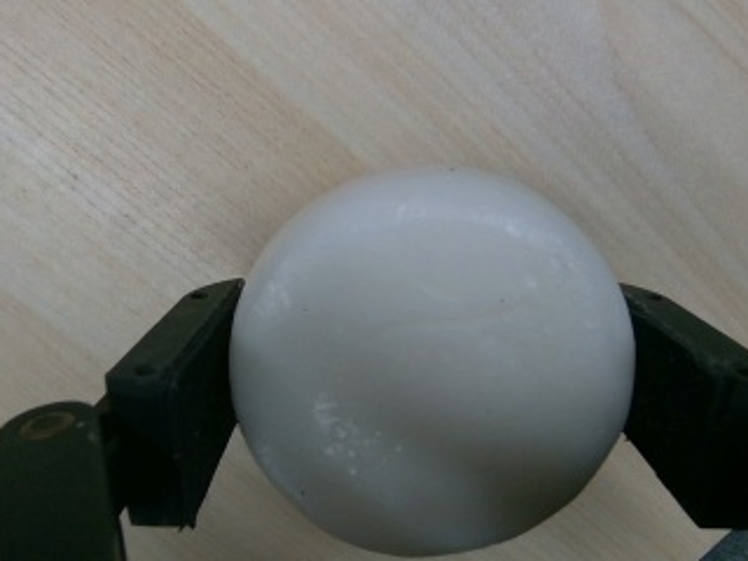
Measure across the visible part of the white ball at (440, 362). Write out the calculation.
True span ≈ 6.2 cm
Edge pixels: (232, 362), (632, 362)
Apparent span = 632 - 232 = 400 px
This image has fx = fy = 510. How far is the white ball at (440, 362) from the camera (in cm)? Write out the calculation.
Depth = focal length · true span / apparent span = 510 · 6.2 / 400 = 7.9 cm
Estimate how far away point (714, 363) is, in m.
0.068
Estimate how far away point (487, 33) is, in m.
0.118
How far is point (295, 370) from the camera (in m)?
0.075
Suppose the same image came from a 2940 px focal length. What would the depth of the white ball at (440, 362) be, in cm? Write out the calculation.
Depth = focal length · true span / apparent span = 2940 · 6.2 / 400 = 45.6 cm
